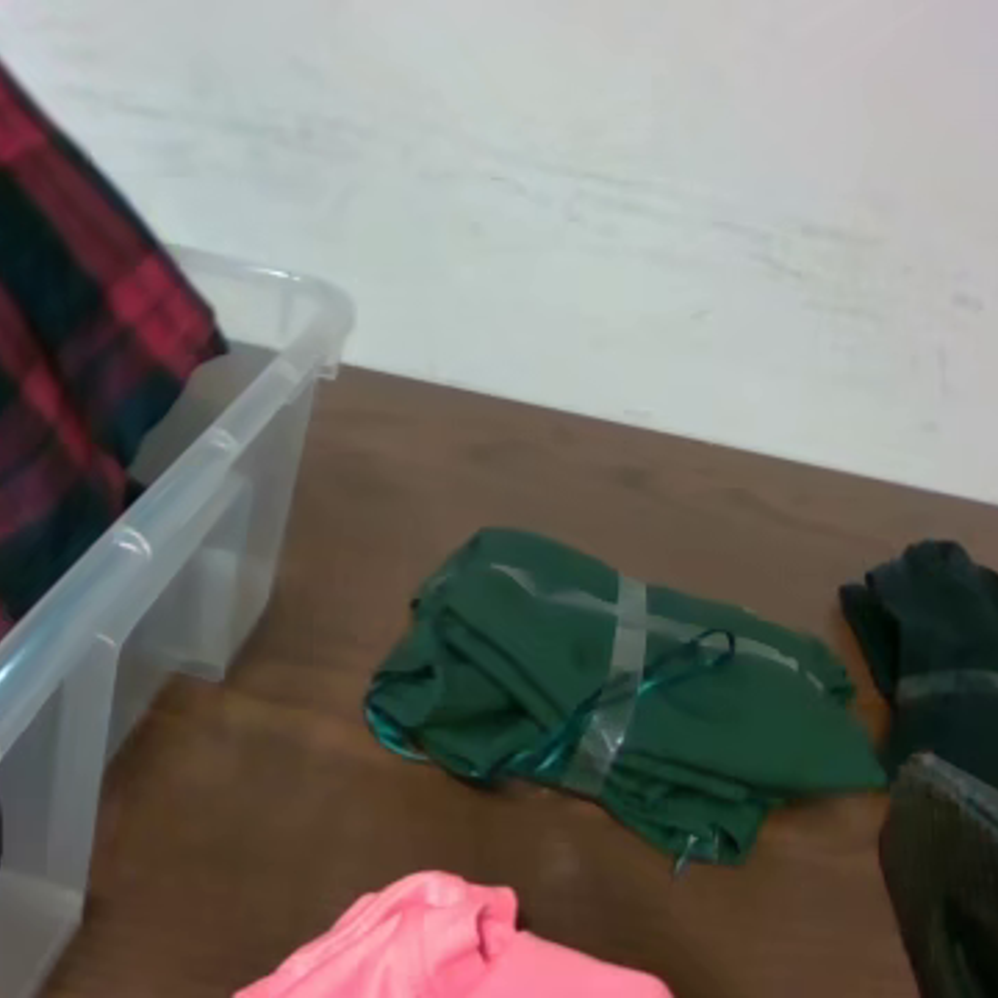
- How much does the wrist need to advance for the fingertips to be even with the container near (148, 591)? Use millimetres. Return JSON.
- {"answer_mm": 99}
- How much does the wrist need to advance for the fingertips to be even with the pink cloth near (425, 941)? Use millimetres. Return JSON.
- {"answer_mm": 91}
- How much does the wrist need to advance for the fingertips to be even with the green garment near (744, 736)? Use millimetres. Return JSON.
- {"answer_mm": 175}
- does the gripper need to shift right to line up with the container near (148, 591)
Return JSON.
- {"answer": false}
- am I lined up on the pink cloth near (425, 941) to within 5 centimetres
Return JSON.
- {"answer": false}
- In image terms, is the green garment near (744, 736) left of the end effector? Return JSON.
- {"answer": false}
